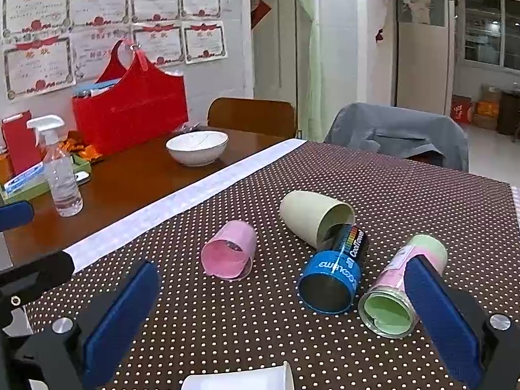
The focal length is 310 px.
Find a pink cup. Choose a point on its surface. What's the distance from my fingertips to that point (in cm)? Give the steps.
Where the fingertips would meet: at (284, 258), depth ~ 12.9 cm
Pink cup: at (229, 251), depth ~ 39.8 cm
Forward = object depth - fingertip depth = 39.8 - 12.9 = 26.9 cm
Right of the fingertips ~ -7.2 cm
Down from the fingertips ~ 6.6 cm
Distance = sqrt(forward**2 + right**2 + down**2) = sqrt(26.9**2 + (-7.2)**2 + 6.6**2) = 28.6 cm
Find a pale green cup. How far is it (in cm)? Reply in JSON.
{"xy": [313, 212], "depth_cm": 42.6}
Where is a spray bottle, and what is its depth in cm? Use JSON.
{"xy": [60, 173], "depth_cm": 51.5}
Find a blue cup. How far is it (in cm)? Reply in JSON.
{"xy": [332, 272], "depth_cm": 31.3}
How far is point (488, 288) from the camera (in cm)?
33.3
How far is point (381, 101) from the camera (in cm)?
311.7
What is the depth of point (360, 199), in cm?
58.9
